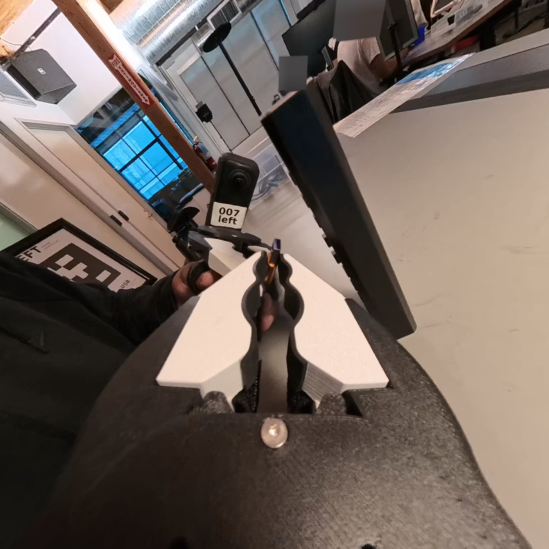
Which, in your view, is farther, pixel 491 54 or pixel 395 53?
pixel 395 53

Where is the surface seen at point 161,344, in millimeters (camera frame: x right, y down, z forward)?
(-37, 23, 75)

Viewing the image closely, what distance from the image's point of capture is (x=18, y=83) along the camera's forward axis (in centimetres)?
278.0

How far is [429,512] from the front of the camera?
0.041m

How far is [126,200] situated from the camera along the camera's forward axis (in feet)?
11.699

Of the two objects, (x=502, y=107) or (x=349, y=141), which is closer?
(x=502, y=107)

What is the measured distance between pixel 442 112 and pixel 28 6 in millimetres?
4999

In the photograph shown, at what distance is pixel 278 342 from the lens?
0.775ft

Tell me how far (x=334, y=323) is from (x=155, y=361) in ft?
0.199

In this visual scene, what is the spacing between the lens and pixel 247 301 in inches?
3.81

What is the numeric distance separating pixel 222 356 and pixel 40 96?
15.294ft

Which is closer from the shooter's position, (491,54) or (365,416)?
(365,416)

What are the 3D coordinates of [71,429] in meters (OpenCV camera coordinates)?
(-0.180, 0.137, 0.204)

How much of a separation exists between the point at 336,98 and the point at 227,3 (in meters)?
4.939

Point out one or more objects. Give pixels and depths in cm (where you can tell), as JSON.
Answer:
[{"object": "USB plug", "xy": [274, 258]}, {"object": "pale worktop", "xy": [460, 237], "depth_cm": 20.0}, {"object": "long black hub", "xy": [341, 214], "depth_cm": 11.2}, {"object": "thin black cable", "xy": [260, 314]}]

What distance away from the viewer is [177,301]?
0.293 metres

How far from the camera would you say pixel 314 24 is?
4.438 meters

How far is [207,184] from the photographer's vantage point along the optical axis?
9.442 feet
